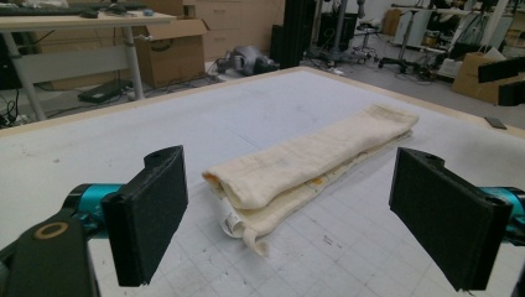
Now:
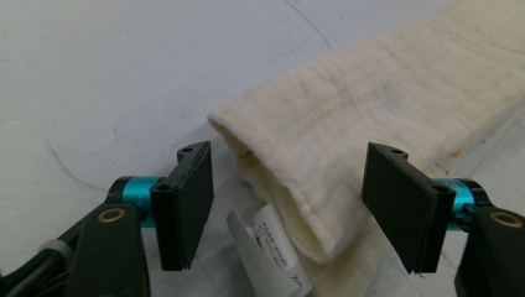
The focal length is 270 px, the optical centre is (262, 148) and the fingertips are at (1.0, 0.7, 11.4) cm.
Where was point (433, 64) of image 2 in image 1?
[305, 149]
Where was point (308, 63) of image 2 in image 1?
[245, 153]
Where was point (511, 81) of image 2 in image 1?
[337, 150]
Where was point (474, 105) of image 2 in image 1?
[320, 160]
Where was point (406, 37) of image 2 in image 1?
[293, 141]
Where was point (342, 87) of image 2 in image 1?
[260, 160]
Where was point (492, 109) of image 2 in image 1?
[327, 160]
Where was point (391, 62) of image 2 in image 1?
[285, 150]
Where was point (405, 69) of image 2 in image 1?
[291, 152]
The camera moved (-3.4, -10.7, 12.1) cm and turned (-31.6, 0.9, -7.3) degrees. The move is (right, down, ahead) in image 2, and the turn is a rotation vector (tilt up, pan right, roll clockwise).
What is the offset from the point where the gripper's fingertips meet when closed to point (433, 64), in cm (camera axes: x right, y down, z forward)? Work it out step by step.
Same point in image 1: (305, 149)
Lens distortion: small
Corrected for the turn = (305, 149) rotated by (31.6, -0.9, 7.3) degrees = (317, -9)
Parallax in x = 317 - 433 = -116 px
Pixels from centre = 317 - 262 = 55 px
Depth = (focal length · move right - pixels from centre · move ahead) / parallax = (270 · (-3.4) - 55 · 12.1) / (-116) = (-918 - 665.5) / (-116) = -1583.5 / (-116) = 13.7 cm
Right of the camera = (x - centre x) · depth / focal length = (433 - 262) · 13.7 / 270 = 8.7 cm
Down from the camera = (y - centre y) · depth / focal length = (64 - 148) · 13.7 / 270 = -4.3 cm
Offset = (right, down, depth) - fingertips = (8.7, -4.3, 13.7) - (1.0, 0.7, 11.4) = (7.7, -5.0, 2.3) cm
Would closing now pinch that exact spot? no
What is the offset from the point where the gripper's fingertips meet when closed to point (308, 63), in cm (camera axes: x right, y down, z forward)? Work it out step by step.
Same point in image 1: (245, 153)
Lens distortion: small
Corrected for the turn = (245, 153) rotated by (31.6, -0.9, 7.3) degrees = (248, -14)
Parallax in y = -14 - 63 = -77 px
Pixels from centre = -14 - 148 = -162 px
Depth = (focal length · move down - pixels from centre · move ahead) / parallax = (270 · (-10.7) - (-162) · 12.1) / (-77) = (-2889 - (-1960.2)) / (-77) = -928.8 / (-77) = 12.1 cm
Right of the camera = (x - centre x) · depth / focal length = (308 - 262) · 12.1 / 270 = 2.1 cm
Down from the camera = (y - centre y) · depth / focal length = (63 - 148) · 12.1 / 270 = -3.8 cm
Offset = (right, down, depth) - fingertips = (2.1, -3.8, 12.1) - (1.0, 0.7, 11.4) = (1.1, -4.5, 0.7) cm
Would closing now pinch that exact spot? no
